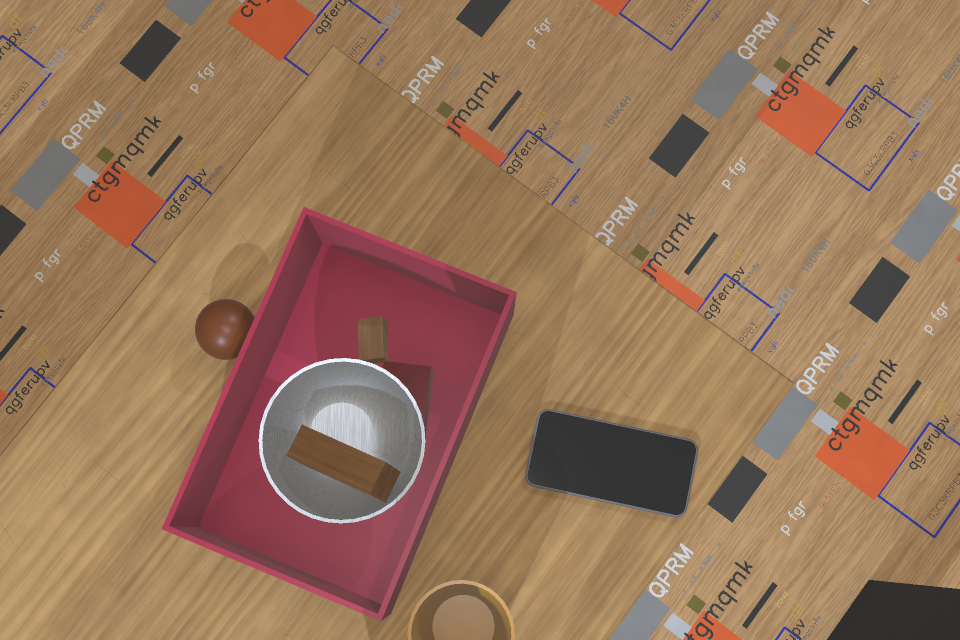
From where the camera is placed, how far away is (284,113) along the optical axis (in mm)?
1319

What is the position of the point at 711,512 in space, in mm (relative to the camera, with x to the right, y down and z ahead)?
(352, 293, 2062)

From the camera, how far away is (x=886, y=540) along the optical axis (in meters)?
2.05

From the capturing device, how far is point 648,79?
2172mm

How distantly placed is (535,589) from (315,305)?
33.6cm

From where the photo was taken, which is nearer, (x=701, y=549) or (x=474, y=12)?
(x=701, y=549)

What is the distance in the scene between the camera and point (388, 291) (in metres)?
1.29

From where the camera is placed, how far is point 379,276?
50.77 inches

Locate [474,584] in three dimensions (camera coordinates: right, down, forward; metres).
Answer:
(-0.005, 0.222, 1.135)

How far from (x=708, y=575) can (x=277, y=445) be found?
104.6cm

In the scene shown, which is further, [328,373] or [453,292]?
[453,292]

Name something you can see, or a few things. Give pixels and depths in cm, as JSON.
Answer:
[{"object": "ball", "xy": [223, 328], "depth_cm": 122.8}, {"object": "phone", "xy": [611, 463], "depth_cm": 125.5}]

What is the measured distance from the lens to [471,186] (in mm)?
1306

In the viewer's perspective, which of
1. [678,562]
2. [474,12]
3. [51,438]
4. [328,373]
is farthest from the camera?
[474,12]

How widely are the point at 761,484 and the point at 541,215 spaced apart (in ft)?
3.02

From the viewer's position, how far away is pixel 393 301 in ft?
4.22

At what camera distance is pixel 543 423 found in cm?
126.1

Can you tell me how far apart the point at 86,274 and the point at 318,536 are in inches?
40.51
